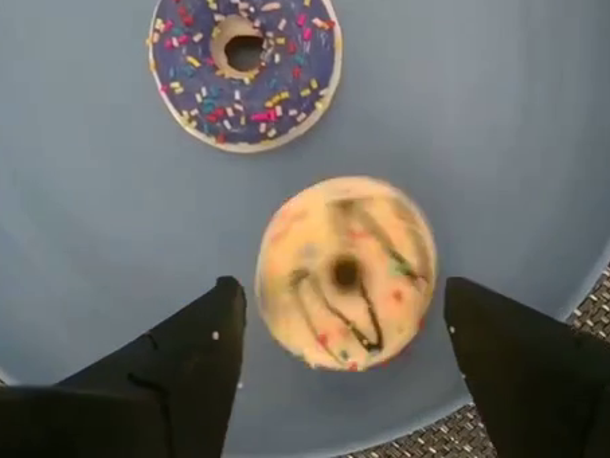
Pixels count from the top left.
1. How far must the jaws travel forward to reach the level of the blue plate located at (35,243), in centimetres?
About 1.9 centimetres.
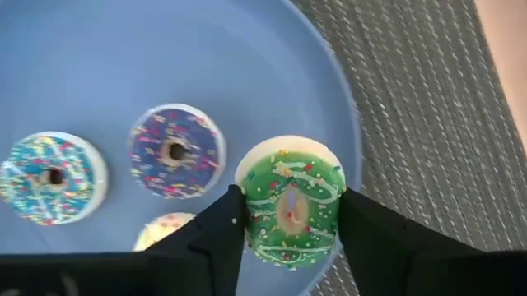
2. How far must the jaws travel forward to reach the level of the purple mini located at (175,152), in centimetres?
About 2.3 centimetres.
